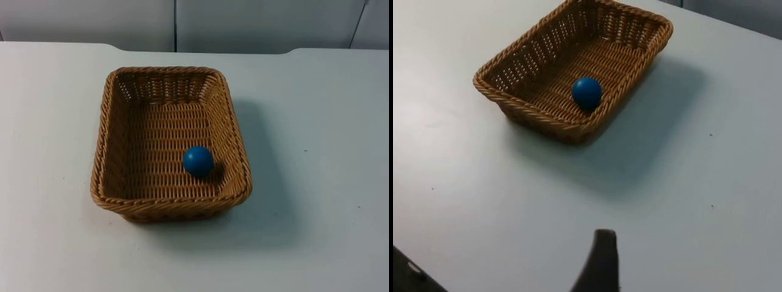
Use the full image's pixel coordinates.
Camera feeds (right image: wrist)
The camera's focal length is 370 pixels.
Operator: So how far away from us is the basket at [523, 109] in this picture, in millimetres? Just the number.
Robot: 482
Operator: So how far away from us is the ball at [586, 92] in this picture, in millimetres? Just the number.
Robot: 535
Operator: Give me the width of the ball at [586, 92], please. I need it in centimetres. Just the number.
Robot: 4.4
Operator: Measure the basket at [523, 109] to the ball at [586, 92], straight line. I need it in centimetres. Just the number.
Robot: 10.2
